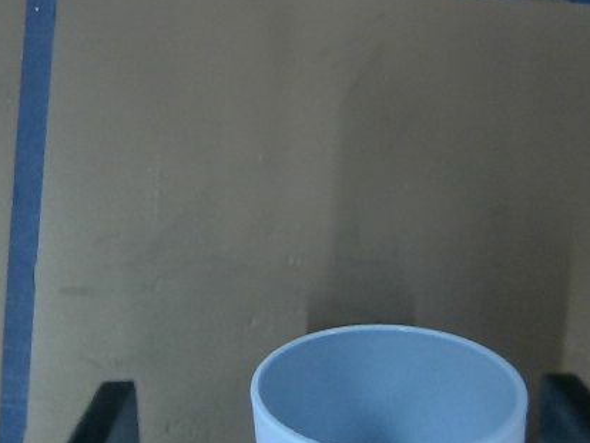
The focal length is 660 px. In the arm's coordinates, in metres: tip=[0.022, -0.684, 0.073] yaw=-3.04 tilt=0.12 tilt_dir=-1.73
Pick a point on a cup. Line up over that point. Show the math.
Cup: pixel (369, 409)
Spot straight below the gripper: (314, 321)
Error right in the image ~ 0.018 m
Error up in the image ~ -0.030 m
Image right, in the arm's axes = (cos(yaw), sin(yaw)) = (cos(-3.04), sin(-3.04)) = (-0.995, -0.101)
Image up, in the arm's axes = (-sin(yaw), cos(yaw)) = (0.101, -0.995)
Move = error right * image right + error up * image up = 0.018 * (-0.995, -0.101) + (-0.030) * (0.101, -0.995) = (-0.021, 0.028) m
New position = tip + move = (0.022, -0.684) + (-0.021, 0.028) = (0.001, -0.656) m
Length of the move = sqrt((-0.021)**2 + 0.028**2) = 0.035 m
Lined up already (within 0.02 m)? 0.035 >= 0.02, so no
